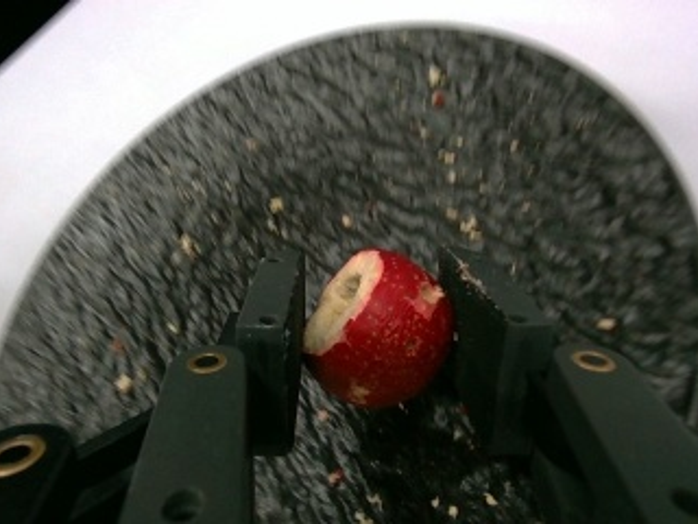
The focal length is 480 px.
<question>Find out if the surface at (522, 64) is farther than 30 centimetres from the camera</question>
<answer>no</answer>
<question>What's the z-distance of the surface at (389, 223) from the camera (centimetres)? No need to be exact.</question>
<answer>The depth is 14 centimetres.</answer>
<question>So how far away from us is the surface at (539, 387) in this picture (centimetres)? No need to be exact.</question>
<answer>Around 7 centimetres.</answer>
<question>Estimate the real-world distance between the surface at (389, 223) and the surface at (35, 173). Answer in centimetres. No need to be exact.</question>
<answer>I get 24 centimetres.</answer>
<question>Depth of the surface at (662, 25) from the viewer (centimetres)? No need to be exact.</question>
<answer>16 centimetres.</answer>
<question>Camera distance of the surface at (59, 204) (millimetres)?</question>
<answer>Around 244 millimetres.</answer>
